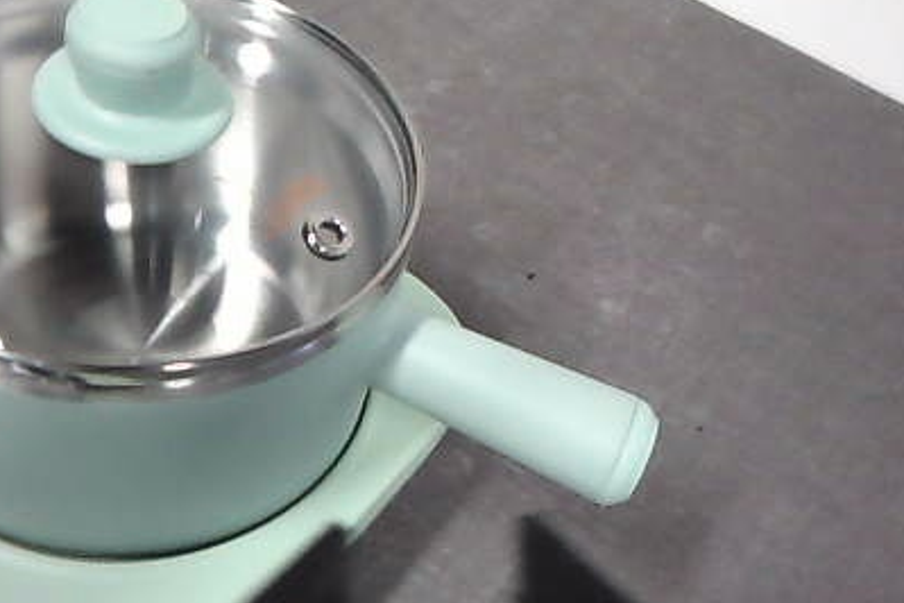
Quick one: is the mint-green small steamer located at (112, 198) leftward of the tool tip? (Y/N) Y
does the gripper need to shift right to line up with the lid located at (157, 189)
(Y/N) N
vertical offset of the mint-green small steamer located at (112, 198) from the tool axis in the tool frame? Just 0.4 cm up.
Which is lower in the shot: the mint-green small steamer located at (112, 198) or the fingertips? The fingertips are lower in the shot.
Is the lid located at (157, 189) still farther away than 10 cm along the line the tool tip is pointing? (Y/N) Y
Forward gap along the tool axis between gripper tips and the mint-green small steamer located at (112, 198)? 15.1 cm or so.
